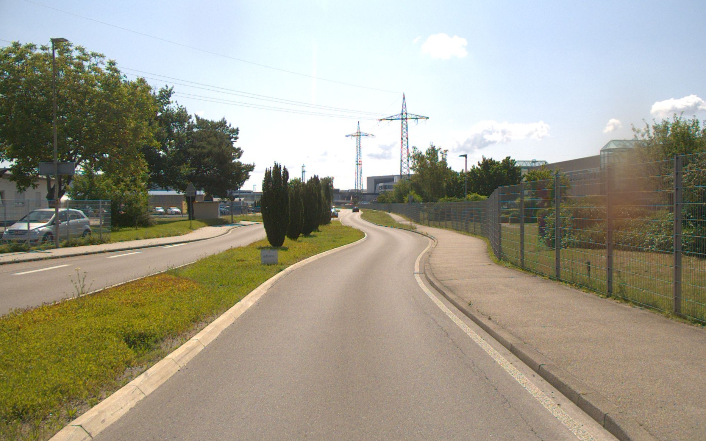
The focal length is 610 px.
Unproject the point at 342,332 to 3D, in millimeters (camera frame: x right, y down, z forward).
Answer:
(-130, 1387, 7963)

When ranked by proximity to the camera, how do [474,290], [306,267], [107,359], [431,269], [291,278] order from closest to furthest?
[107,359], [474,290], [291,278], [431,269], [306,267]

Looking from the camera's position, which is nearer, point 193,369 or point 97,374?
point 97,374

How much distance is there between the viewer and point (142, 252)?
23782 mm

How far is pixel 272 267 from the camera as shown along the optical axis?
1670 centimetres

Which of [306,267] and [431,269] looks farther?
[306,267]

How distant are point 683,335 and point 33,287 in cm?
1215

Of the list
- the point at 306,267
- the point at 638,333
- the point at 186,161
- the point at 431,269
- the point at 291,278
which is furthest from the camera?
the point at 186,161

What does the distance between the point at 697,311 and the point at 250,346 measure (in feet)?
18.8

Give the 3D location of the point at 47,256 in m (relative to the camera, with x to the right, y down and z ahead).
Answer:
(-10.56, 1.17, 21.32)

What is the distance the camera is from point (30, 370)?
5.35 metres

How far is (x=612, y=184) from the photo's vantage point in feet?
33.5

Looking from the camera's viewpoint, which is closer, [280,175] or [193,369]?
[193,369]

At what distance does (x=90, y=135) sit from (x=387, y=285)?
103ft

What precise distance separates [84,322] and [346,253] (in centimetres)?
1650

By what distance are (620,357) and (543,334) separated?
4.34 ft

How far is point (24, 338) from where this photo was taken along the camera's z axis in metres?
6.77

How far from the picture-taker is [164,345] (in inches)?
276

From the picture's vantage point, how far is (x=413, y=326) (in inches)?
328

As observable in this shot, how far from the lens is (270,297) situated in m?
11.4

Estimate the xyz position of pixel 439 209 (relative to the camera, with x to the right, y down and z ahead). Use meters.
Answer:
(7.43, -0.93, 52.70)

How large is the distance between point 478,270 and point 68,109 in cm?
2938

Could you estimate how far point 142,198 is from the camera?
47.8 meters
